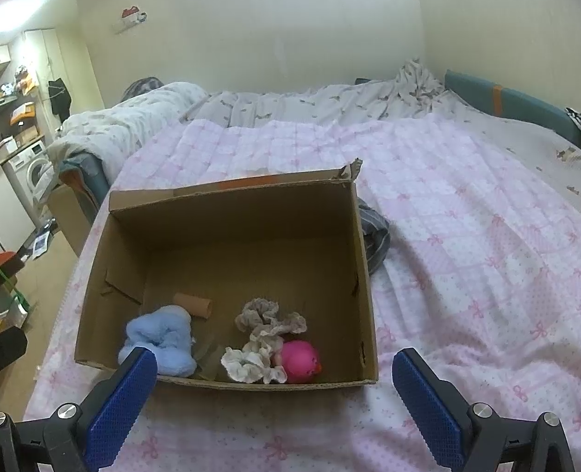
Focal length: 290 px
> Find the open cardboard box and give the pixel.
(232,226)
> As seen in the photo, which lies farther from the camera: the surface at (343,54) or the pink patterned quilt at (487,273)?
Comparing the surface at (343,54) with the pink patterned quilt at (487,273), the object at greater depth is the surface at (343,54).
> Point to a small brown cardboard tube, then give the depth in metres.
(193,304), 0.322 m
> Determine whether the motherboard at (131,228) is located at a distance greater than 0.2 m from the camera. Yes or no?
I'd need a view that shows the motherboard, and this one doesn't.
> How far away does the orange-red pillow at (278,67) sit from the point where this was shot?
I'd need a view that shows the orange-red pillow, and this one doesn't.
